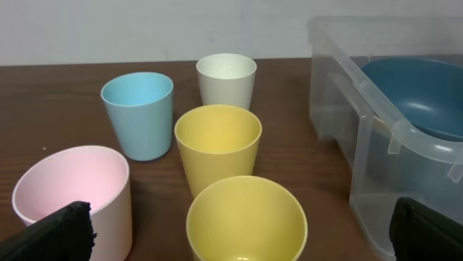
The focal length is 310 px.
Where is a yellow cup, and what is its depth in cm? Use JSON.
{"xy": [217, 130], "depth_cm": 31.8}
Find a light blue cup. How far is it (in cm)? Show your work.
Position in the image: (138, 94)
Opposite edges: (137, 72), (137, 159)
Size in pixels = 159 − 72 = 87 px
Physical size ≈ 9.9 cm
Distance from the camera = focal length × physical size / size in pixels = 310 × 9.9 / 87 = 35.3 cm
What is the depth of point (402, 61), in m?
0.381
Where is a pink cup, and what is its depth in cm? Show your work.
Position in the image: (82, 173)
Opposite edges: (42, 160), (131, 243)
Size in pixels = √((131 − 42)² + (243 − 160)²) = 122 px
Physical size ≈ 9.6 cm
Distance from the camera = focal length × physical size / size in pixels = 310 × 9.6 / 122 = 24.4 cm
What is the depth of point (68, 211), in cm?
8.4
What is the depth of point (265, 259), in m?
0.244
